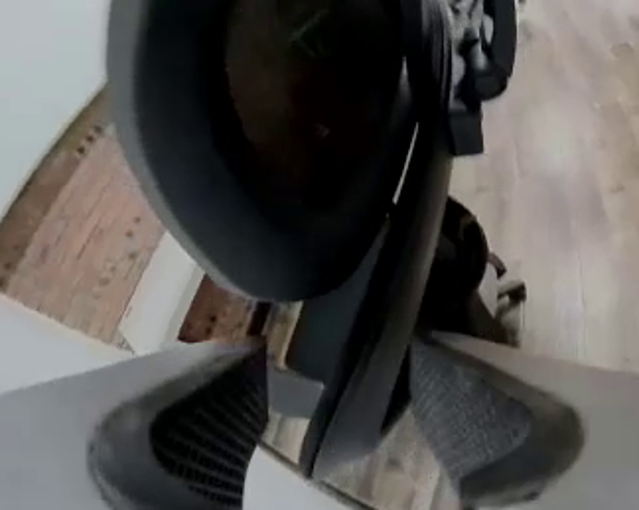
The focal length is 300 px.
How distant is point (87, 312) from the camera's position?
133.2 centimetres

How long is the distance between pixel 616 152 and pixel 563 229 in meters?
0.428

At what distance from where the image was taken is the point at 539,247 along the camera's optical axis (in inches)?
39.14

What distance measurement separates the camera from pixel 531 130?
1168mm

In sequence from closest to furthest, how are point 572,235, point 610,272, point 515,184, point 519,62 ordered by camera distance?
point 610,272, point 572,235, point 515,184, point 519,62

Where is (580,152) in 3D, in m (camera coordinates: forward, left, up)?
(0.960, -1.133, 0.388)

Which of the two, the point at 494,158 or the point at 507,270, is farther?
the point at 494,158

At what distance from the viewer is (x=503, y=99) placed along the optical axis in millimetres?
1351

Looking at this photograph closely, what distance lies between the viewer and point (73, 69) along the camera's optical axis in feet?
3.597

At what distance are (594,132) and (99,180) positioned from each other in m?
2.412

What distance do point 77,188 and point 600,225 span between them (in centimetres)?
231.0

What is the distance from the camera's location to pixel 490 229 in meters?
1.176

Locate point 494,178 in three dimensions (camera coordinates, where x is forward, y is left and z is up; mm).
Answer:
(1247, -836, 340)

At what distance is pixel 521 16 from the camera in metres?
1.439

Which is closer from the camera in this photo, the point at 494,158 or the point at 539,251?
the point at 539,251

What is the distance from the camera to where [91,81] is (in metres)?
1.175

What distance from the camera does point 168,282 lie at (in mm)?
1235

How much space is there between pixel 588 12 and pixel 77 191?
10.455 ft

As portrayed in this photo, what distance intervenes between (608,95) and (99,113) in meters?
2.614

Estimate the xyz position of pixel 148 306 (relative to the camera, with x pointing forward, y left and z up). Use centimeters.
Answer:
(128.3, 76.4, -25.4)

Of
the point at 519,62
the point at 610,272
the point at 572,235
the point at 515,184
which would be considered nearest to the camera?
the point at 610,272

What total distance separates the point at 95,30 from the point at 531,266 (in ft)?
7.847

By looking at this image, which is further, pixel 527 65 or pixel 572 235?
pixel 527 65
